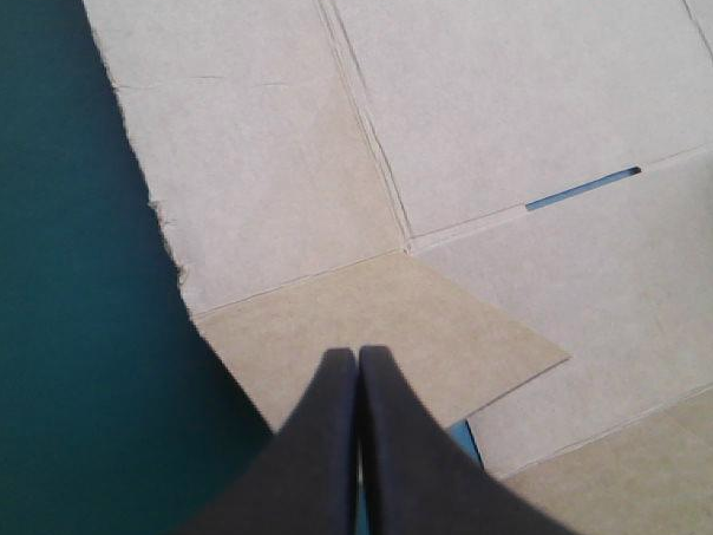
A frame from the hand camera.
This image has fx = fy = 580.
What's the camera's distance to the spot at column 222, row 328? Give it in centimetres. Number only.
22.2
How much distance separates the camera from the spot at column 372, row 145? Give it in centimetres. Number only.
25.8
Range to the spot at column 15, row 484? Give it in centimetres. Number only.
22.4
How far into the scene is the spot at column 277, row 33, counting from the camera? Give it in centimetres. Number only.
25.7
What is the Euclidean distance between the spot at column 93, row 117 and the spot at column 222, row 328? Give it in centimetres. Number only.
10.6
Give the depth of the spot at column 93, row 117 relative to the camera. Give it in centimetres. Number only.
24.2
